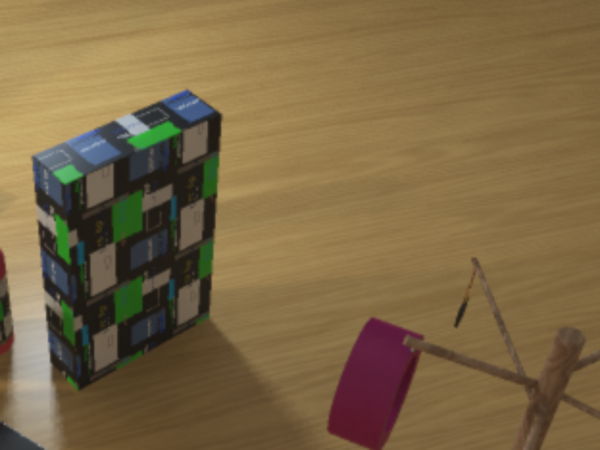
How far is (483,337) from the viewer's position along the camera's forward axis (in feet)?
4.265

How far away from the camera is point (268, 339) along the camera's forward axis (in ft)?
4.135

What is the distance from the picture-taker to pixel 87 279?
42.39 inches

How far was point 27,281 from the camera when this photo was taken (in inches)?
50.88

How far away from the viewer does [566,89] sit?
1738 mm

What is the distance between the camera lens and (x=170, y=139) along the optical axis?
41.50 inches
